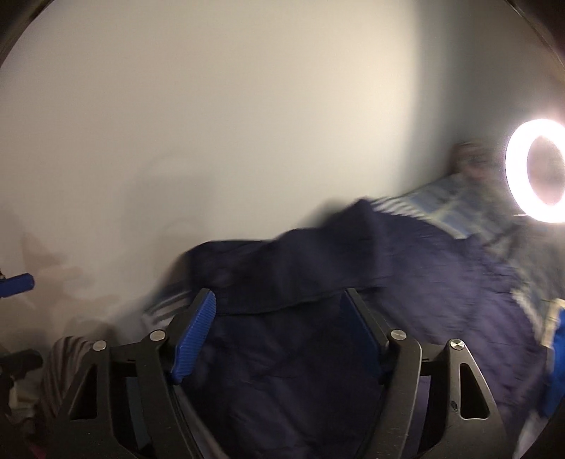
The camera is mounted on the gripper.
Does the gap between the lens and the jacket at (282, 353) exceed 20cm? Yep
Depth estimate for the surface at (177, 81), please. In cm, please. 21.6
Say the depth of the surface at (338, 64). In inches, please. 12.2
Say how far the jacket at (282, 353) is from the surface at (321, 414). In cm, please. 10.8
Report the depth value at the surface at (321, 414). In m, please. 0.197
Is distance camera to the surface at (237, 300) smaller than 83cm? Yep
